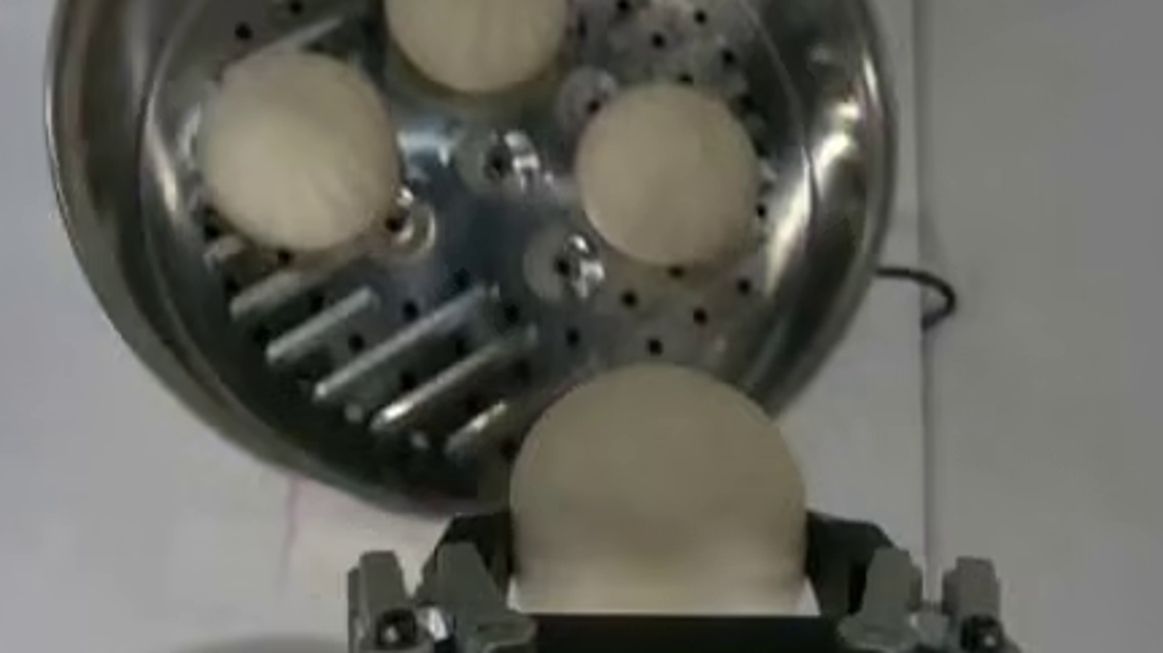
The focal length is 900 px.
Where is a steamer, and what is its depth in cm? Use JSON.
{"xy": [821, 22], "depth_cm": 35.1}
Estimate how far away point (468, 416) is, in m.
0.363
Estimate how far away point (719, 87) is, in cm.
40.0
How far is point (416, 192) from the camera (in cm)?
37.5
